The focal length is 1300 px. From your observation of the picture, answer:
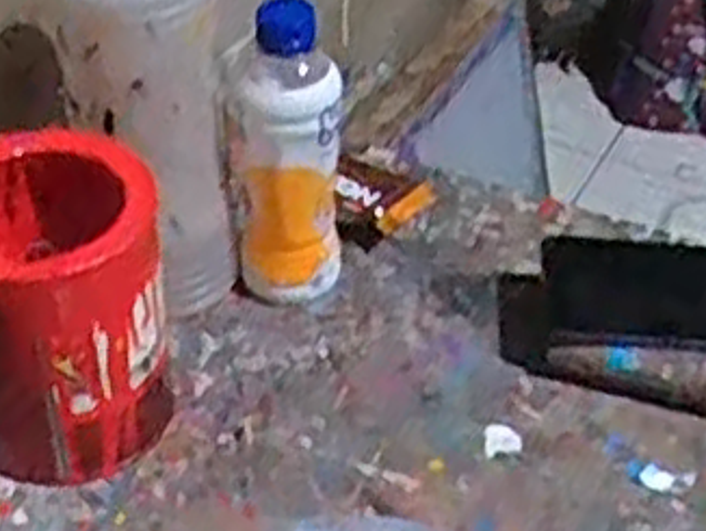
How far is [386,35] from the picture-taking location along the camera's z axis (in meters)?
1.13

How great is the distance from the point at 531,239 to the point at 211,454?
0.24 meters

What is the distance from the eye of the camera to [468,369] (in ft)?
2.33

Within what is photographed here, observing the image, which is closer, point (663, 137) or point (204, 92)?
point (204, 92)

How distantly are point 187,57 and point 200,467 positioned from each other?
0.20m

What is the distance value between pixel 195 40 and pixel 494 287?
236mm

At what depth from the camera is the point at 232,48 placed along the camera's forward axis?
658mm

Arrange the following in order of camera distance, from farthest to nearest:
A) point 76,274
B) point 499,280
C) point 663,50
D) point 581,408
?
point 663,50, point 499,280, point 581,408, point 76,274

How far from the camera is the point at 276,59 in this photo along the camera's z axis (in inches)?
25.81

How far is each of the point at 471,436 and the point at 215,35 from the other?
0.790 feet

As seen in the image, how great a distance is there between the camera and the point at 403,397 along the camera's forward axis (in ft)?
2.26

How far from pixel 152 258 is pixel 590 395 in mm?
250

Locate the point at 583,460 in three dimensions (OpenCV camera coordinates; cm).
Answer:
(11.5, 9.7, 65.9)

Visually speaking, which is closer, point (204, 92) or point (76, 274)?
point (76, 274)

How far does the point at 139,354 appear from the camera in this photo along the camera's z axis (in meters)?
0.61

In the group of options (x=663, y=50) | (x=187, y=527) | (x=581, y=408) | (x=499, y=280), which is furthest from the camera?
(x=663, y=50)

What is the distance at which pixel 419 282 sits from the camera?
764 mm

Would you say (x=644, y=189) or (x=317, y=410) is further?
(x=644, y=189)

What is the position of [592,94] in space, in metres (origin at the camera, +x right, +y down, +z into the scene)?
(0.370, -0.265, 2.078)

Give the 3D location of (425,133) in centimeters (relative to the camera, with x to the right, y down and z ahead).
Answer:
(6.0, -11.0, 110.2)

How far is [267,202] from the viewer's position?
0.70 metres

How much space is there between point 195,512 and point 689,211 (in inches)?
61.52

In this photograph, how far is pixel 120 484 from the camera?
63.9cm
